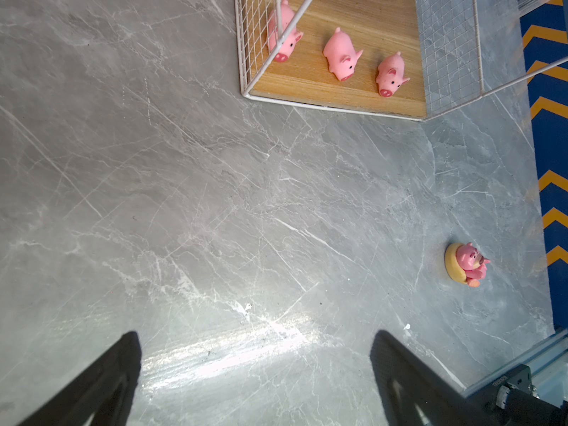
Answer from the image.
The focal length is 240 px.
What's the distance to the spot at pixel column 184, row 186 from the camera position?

Maybe 21.9 centimeters.

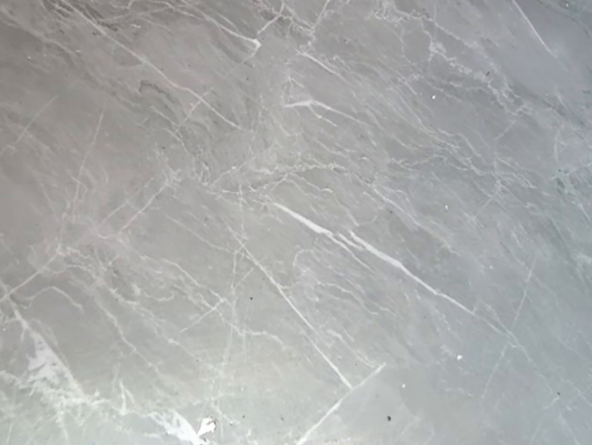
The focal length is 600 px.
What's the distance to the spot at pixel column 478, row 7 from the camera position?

Maybe 32.5 centimeters.

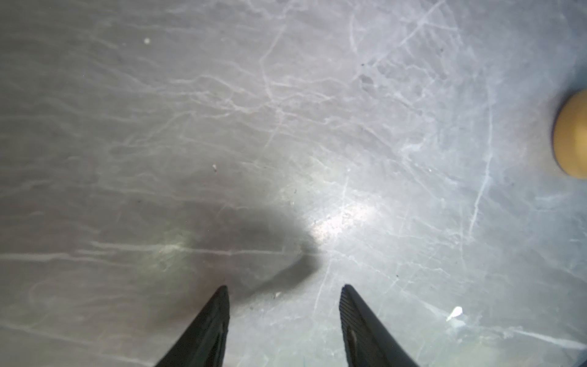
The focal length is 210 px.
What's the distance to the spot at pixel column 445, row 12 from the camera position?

Maybe 10.7 centimeters.

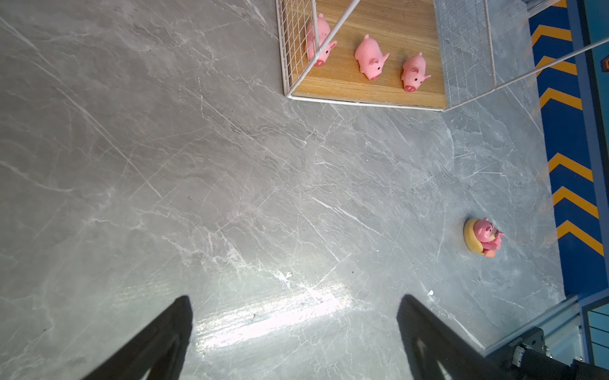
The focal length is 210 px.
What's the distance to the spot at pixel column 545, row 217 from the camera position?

Maybe 50.7 centimeters.

